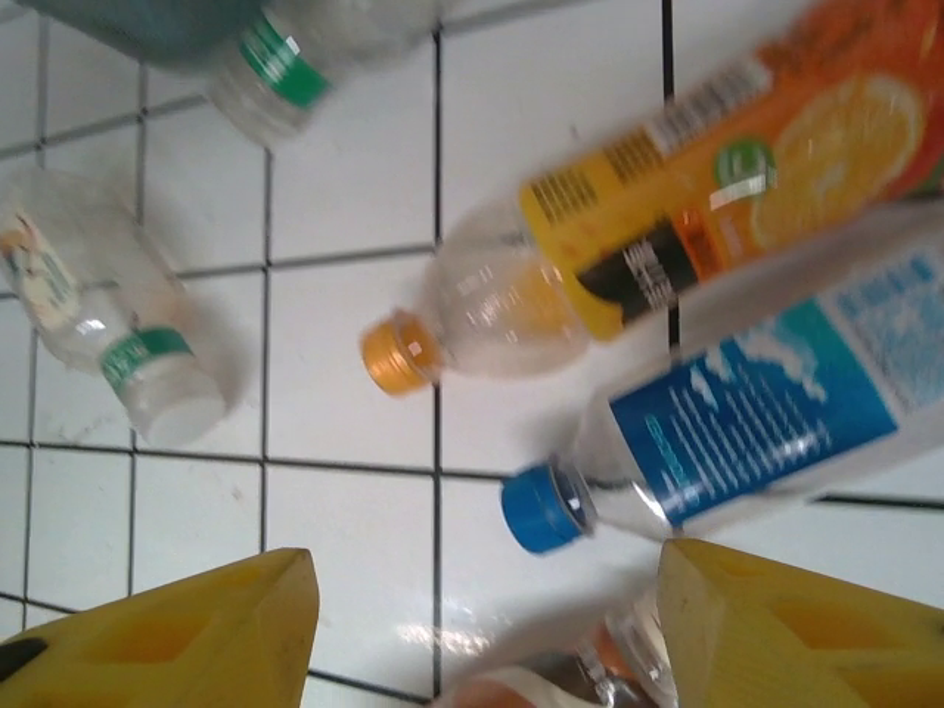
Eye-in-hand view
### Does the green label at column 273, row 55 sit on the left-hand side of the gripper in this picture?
Yes.

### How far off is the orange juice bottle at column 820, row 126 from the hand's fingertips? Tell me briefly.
5.6 inches from the fingertips.

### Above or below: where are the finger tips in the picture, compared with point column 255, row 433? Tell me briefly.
The finger tips appear below point column 255, row 433 in the picture.

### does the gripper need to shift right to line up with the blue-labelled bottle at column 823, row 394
Yes.

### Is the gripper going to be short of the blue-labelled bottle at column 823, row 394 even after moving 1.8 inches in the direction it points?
Yes.

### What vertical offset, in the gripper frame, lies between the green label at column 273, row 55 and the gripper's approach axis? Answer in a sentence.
That's 3.1 inches up, gripper frame.

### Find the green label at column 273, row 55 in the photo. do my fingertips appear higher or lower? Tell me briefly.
The fingertips are lower in the photo.

